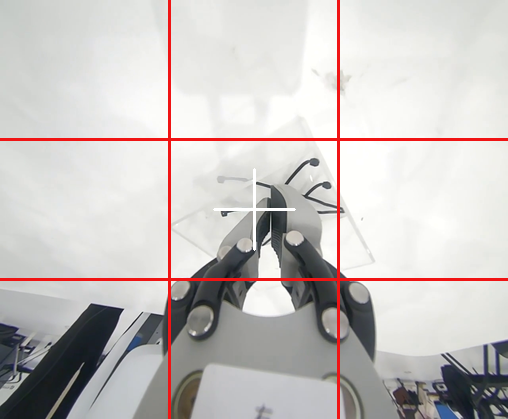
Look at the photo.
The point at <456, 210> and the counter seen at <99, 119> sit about 10 inches from each other.
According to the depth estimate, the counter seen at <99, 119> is 4 inches from the camera.
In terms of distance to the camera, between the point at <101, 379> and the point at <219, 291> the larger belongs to the point at <101, 379>.
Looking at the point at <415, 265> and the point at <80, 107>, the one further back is the point at <415, 265>.
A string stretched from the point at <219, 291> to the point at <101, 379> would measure 19 inches.
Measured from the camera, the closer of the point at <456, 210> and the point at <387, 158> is the point at <387, 158>.
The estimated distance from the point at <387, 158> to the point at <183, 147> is 5 inches.
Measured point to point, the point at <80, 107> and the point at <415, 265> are 12 inches apart.
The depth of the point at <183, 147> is 5 inches.
